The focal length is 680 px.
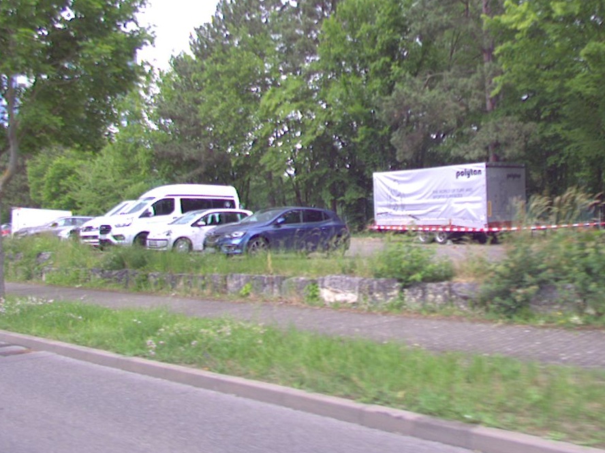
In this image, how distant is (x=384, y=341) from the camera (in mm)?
8136

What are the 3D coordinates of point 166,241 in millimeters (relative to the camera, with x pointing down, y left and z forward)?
(424, 3921, 20327)

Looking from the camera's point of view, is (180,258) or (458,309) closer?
(458,309)

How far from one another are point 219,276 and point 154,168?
111ft

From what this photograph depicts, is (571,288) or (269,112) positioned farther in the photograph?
(269,112)

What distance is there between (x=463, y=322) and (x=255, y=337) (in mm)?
2997

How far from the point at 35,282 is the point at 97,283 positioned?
216 inches

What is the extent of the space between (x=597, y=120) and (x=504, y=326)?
1451 cm

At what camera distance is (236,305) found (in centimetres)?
1362

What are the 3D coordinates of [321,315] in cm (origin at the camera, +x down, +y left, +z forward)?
(143, -32, 1123)

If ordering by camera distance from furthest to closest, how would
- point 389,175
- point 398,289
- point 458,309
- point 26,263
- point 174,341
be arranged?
point 389,175, point 26,263, point 398,289, point 458,309, point 174,341

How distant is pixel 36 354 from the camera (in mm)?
10375

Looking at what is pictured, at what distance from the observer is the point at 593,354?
22.2 feet

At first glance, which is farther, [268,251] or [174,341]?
[268,251]

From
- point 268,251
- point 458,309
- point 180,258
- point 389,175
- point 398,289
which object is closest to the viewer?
point 458,309

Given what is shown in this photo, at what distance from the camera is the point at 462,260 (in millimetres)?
10861

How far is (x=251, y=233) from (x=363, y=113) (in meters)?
16.4

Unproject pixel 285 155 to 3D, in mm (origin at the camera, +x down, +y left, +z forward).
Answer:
(-3614, 834, 35864)

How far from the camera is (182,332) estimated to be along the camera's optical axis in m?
8.73

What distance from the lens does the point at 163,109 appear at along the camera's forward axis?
4194cm

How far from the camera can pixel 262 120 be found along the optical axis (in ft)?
122

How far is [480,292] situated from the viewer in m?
9.77

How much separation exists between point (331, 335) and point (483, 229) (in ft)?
57.9
